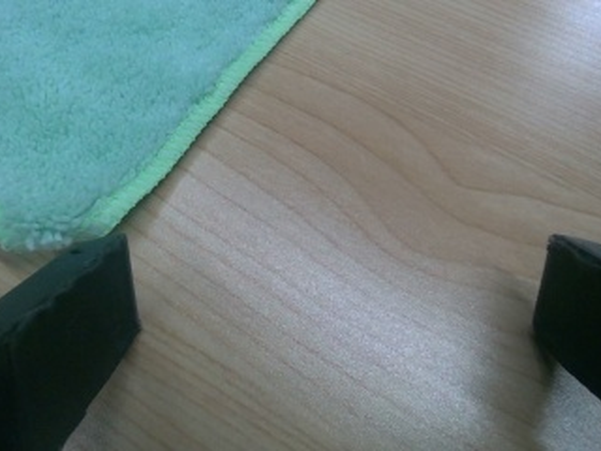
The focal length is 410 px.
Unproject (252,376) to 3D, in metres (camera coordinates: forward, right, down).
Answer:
(0.094, -0.011, 0.035)

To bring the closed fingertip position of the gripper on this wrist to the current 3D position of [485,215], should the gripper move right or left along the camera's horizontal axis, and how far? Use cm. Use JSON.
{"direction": "right", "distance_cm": 4.3}

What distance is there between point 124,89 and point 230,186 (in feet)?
0.159

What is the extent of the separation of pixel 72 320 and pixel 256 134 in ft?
0.247

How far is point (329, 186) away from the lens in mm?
115

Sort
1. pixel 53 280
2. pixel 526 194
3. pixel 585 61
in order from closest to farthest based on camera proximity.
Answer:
pixel 53 280 → pixel 526 194 → pixel 585 61

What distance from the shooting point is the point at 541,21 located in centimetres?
14.5

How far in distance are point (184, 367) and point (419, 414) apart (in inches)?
2.14

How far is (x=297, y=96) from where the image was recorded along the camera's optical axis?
0.129m

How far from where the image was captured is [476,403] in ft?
0.303

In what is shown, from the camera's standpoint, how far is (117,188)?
111 millimetres

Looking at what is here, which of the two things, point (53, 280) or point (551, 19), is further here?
point (551, 19)

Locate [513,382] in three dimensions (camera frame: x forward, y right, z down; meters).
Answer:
(0.094, 0.049, 0.036)

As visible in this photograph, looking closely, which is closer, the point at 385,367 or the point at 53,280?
the point at 53,280

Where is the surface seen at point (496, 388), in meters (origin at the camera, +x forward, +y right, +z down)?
(0.094, 0.045, 0.037)

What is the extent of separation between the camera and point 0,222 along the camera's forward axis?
0.102 meters

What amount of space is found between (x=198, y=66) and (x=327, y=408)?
108mm

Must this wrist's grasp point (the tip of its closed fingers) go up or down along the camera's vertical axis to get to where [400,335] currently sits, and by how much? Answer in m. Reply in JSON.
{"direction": "down", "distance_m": 0.020}

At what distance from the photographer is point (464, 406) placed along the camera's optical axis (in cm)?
9.2

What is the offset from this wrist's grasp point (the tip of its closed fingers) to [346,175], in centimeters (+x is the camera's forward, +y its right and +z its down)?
(0.4, 0.5, -2.1)

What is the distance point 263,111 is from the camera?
0.126 meters

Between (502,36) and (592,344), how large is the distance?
11.2 cm

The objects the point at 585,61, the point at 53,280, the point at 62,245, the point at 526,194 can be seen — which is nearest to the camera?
the point at 53,280

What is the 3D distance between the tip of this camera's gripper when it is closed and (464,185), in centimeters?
4.2

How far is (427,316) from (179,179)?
7.6cm

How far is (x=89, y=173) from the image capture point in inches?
4.43
